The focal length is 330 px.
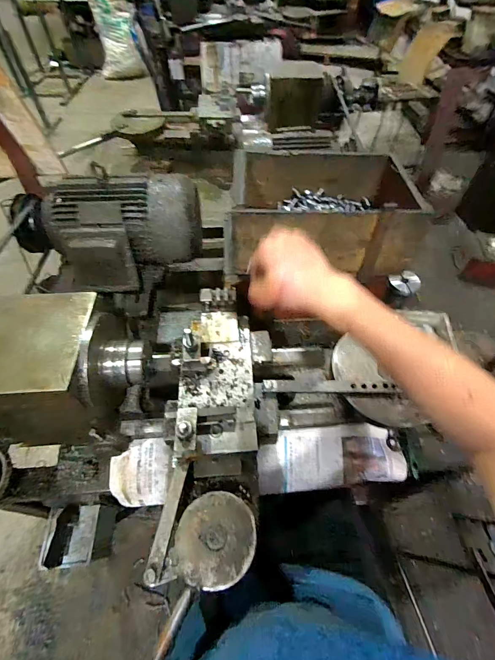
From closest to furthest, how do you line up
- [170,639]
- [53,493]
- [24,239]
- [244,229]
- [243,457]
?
[170,639], [243,457], [244,229], [53,493], [24,239]

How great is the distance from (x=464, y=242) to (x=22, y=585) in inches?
99.23

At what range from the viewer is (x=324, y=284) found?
341 millimetres

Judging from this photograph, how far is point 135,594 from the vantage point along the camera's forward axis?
3.575 feet

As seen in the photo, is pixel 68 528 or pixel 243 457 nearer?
pixel 243 457

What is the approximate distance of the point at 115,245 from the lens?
62.3 cm

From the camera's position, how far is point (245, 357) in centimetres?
53.3

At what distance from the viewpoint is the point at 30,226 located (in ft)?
2.299

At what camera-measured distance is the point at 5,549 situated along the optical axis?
1174mm

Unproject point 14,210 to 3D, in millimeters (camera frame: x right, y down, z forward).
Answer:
(-476, -247, 671)

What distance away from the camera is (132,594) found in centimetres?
109.0

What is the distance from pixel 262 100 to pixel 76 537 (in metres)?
1.339

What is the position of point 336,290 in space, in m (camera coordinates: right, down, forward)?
(0.094, -0.043, 0.340)

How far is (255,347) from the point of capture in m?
0.608

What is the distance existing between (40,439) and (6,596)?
900 mm

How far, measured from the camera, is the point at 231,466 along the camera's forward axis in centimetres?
48.5

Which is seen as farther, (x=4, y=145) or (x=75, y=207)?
(x=4, y=145)

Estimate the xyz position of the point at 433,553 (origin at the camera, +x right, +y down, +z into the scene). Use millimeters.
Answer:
(643, 769, 1143)

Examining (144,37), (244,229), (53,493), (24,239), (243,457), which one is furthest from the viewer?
(144,37)

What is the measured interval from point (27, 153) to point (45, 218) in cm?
27.6

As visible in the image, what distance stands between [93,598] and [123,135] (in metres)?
1.525

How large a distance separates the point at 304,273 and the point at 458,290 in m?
1.987

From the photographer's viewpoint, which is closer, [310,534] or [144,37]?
[310,534]
